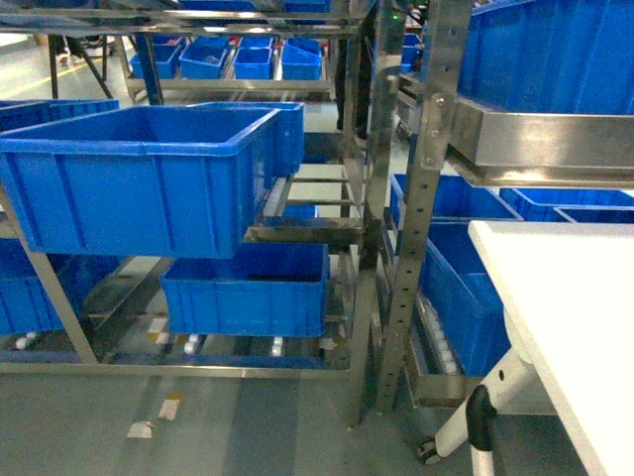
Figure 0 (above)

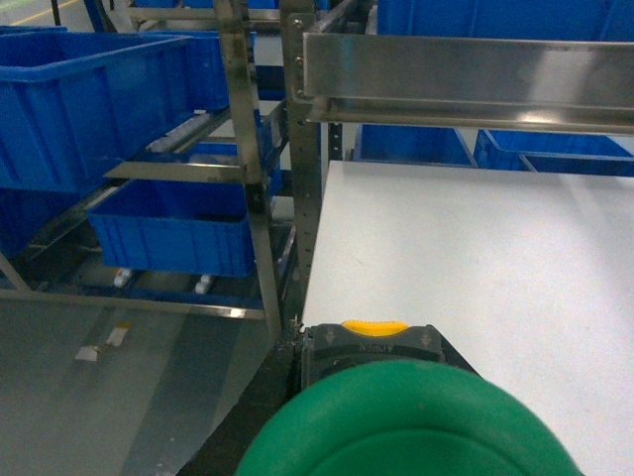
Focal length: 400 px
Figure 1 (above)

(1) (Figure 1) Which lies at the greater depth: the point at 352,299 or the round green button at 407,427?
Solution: the point at 352,299
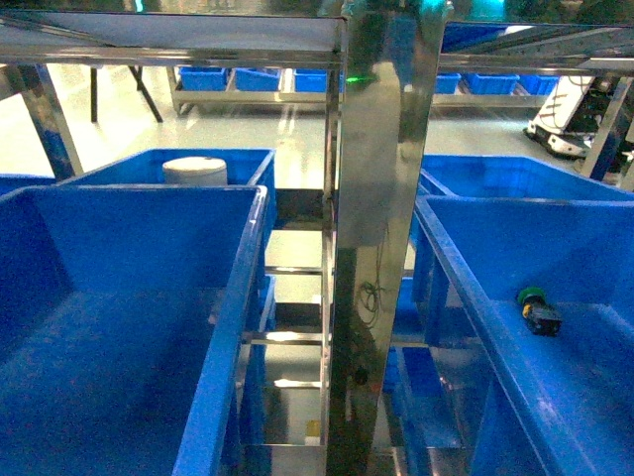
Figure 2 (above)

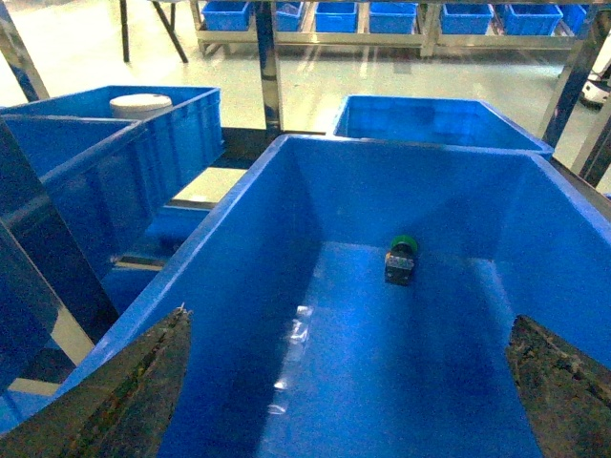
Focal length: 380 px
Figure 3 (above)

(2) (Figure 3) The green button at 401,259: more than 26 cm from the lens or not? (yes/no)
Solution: yes
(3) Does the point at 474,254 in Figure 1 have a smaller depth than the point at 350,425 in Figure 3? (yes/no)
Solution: no
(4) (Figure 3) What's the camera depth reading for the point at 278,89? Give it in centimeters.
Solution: roughly 91.8 cm
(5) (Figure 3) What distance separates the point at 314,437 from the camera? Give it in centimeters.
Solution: roughly 34.8 cm
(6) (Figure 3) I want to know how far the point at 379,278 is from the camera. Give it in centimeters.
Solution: roughly 54.3 cm
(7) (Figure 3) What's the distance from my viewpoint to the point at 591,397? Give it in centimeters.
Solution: roughly 7.3 cm
